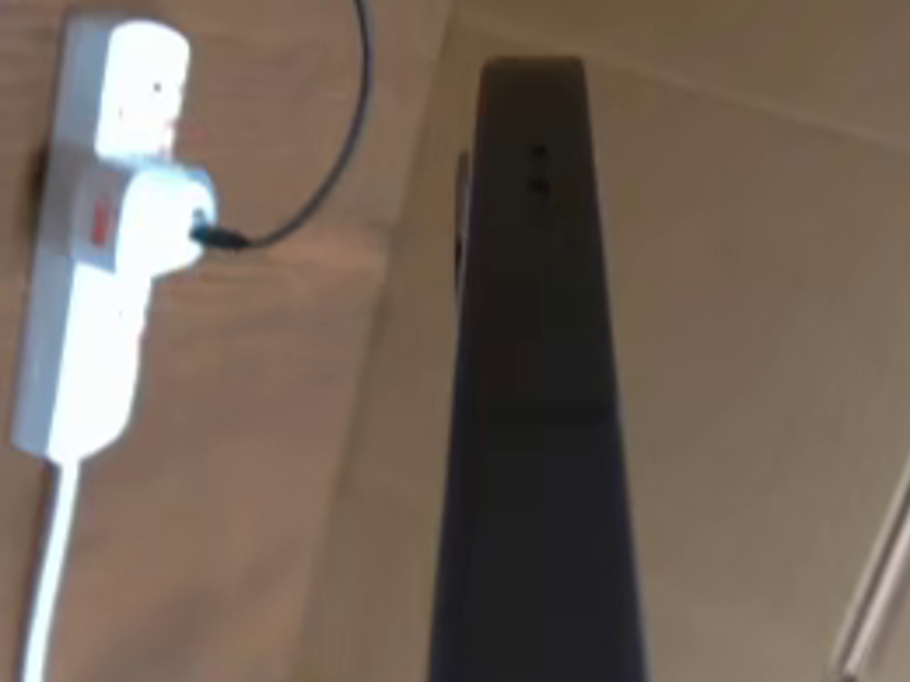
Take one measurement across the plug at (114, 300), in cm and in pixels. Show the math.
Physical span: about 21.1 cm
Edge pixels: (92, 454), (155, 21)
Apparent span = sqrt((155 - 92)^2 + (454 - 21)^2) = 438 px
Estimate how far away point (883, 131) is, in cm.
78.9
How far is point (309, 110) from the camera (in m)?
0.705
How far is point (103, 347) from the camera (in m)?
0.537
